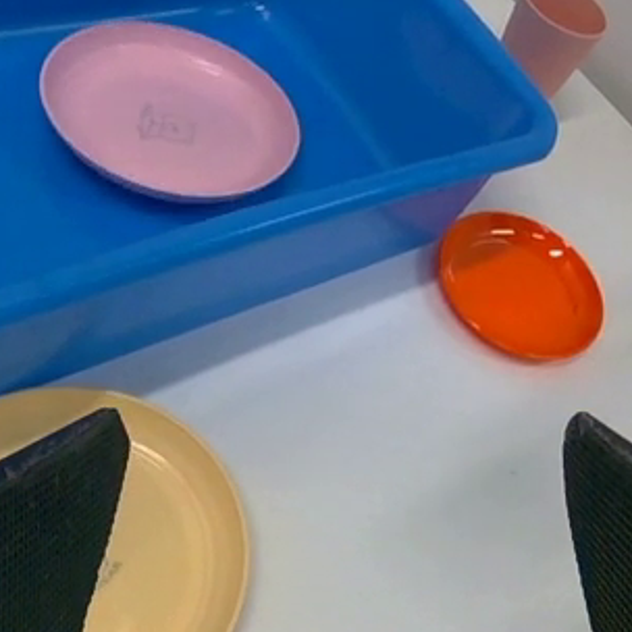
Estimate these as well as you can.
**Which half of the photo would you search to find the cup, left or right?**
right

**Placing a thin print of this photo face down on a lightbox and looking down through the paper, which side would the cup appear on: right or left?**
left

